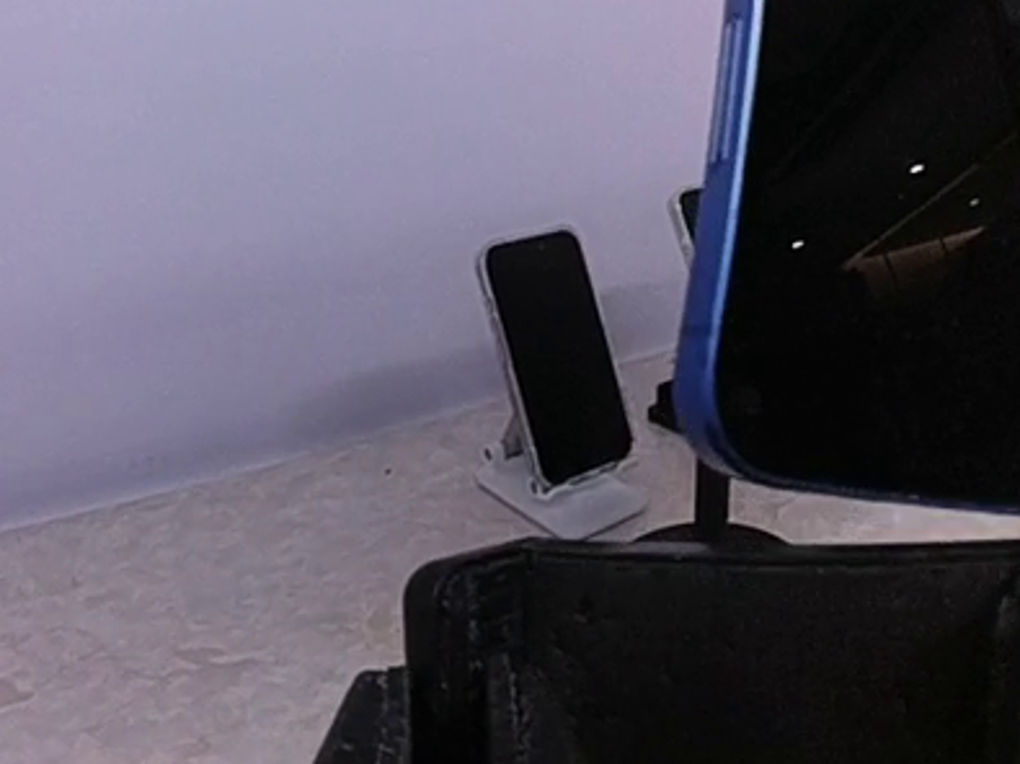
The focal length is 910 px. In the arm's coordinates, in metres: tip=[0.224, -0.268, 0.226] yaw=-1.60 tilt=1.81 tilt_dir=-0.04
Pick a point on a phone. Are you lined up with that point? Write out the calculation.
Phone: pixel (889, 329)
Spot straight below the gripper: (447, 703)
Offset right in the picture: about 0.056 m
Offset up in the picture: about 0.014 m
Picture right, in the arm's axes = (cos(yaw), sin(yaw)) = (cos(-1.60), sin(-1.60)) = (-0.029, -1.000)
Picture up, in the arm's axes = (-sin(yaw), cos(yaw)) = (1.000, -0.029)
Move = offset right * picture right + offset up * picture up = 0.056 * (-0.029, -1.000) + 0.014 * (1.000, -0.029) = (0.012, -0.056) m
New position = tip + move = (0.224, -0.268) + (0.012, -0.056) = (0.236, -0.324) m
Length of the move = sqrt(0.012^2 + (-0.056)^2) = 0.057 m
Lined up (within 0.02 m)? 0.057 >= 0.02, so no
